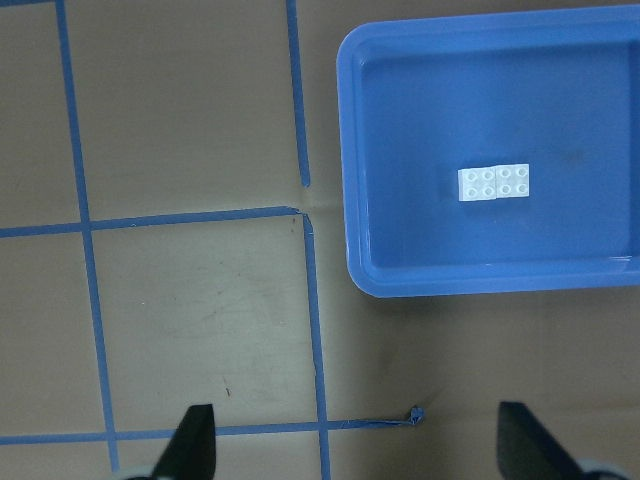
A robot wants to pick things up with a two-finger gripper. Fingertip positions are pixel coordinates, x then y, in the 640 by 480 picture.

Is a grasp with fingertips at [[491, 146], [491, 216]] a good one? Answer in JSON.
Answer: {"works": true}

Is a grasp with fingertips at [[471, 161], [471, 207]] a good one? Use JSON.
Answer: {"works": true}

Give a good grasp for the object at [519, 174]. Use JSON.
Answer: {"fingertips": [[489, 156], [491, 207]]}

